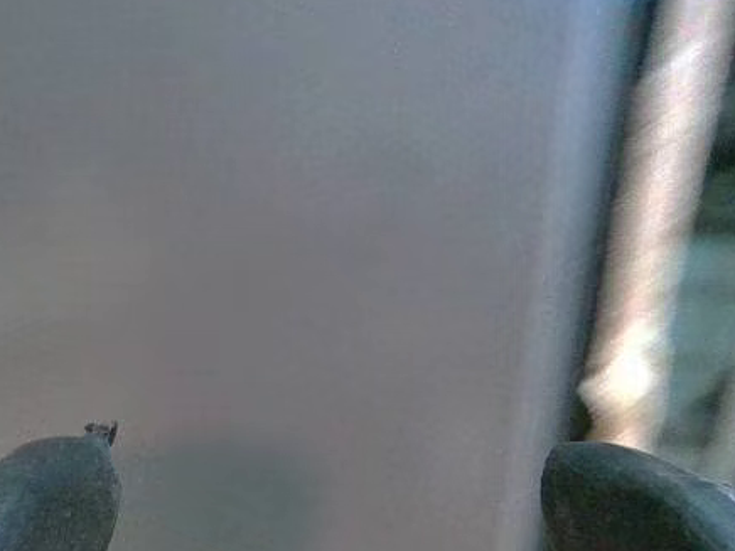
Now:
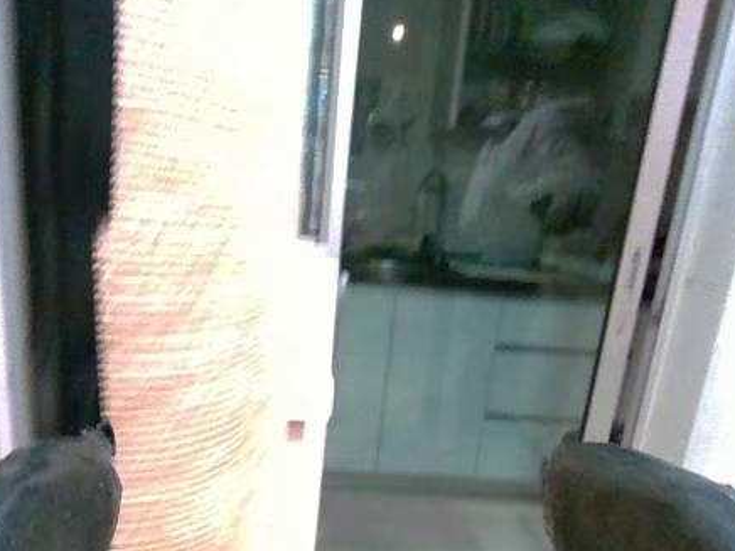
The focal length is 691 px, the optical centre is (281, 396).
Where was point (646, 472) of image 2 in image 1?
on the gripper
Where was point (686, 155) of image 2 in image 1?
out of view
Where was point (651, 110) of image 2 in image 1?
out of view
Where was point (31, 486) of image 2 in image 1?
on the gripper
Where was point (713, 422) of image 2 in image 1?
out of view
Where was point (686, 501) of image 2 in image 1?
on the gripper
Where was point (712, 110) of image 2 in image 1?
out of view
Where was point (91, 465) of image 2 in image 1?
on the gripper
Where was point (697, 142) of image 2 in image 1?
out of view
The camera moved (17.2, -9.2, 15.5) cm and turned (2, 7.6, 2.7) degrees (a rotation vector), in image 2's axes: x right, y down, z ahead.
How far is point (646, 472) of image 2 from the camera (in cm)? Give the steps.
Same point in image 1: it moves with the camera, so can't triangulate
Depth ≈ 8.1 cm
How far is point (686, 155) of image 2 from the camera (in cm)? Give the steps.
Same point in image 1: out of view, so can't triangulate
Depth ≈ 108.0 cm
